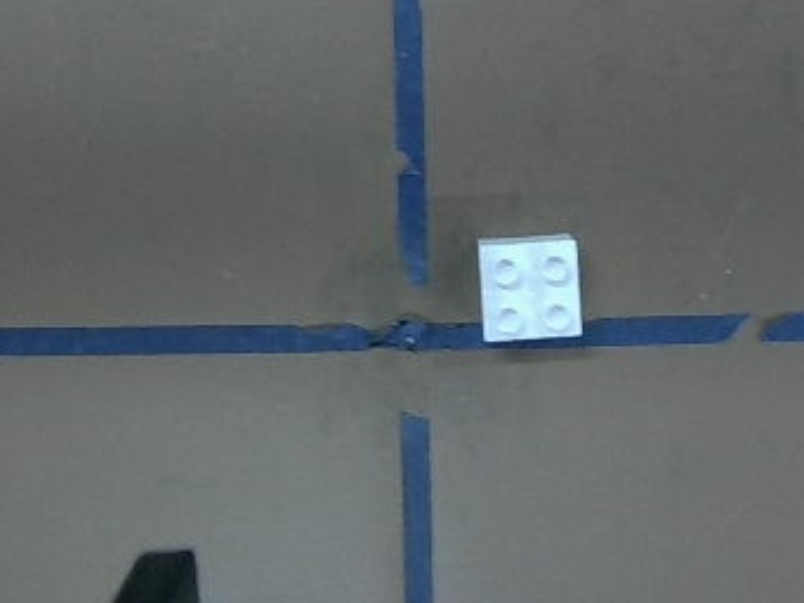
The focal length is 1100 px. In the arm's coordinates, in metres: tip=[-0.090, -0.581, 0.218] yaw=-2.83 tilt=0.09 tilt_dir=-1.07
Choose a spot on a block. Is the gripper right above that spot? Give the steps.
Block: pixel (526, 274)
Where the gripper would land: (494, 341)
Offset right in the image ≈ 0.010 m
Offset up in the image ≈ 0.022 m
Image right, in the arm's axes = (cos(yaw), sin(yaw)) = (cos(-2.83), sin(-2.83)) = (-0.952, -0.307)
Image up, in the arm's axes = (-sin(yaw), cos(yaw)) = (0.307, -0.952)
Move = offset right * image right + offset up * image up = 0.010 * (-0.952, -0.307) + 0.022 * (0.307, -0.952) = (-0.003, -0.024) m
Target = tip + move = (-0.090, -0.581) + (-0.003, -0.024) = (-0.093, -0.605) m
Length of the move = sqrt((-0.003)^2 + (-0.024)^2) = 0.024 m
Lined up (within 0.02 m)? 0.024 >= 0.02, so no
